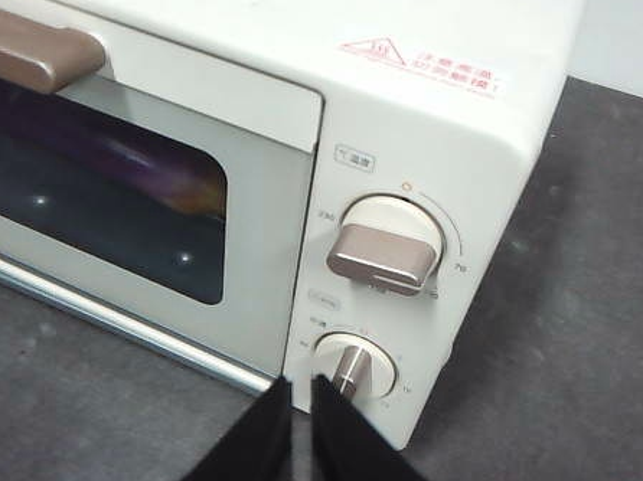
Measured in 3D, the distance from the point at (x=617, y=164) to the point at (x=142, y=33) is 0.450 metres.
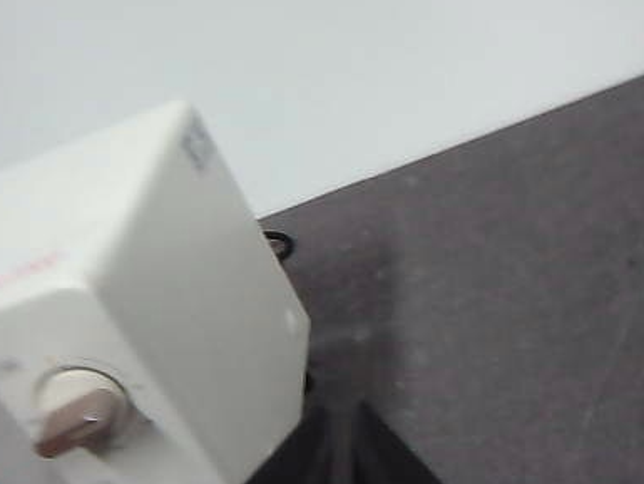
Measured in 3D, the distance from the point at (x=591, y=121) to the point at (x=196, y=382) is 0.485 metres.
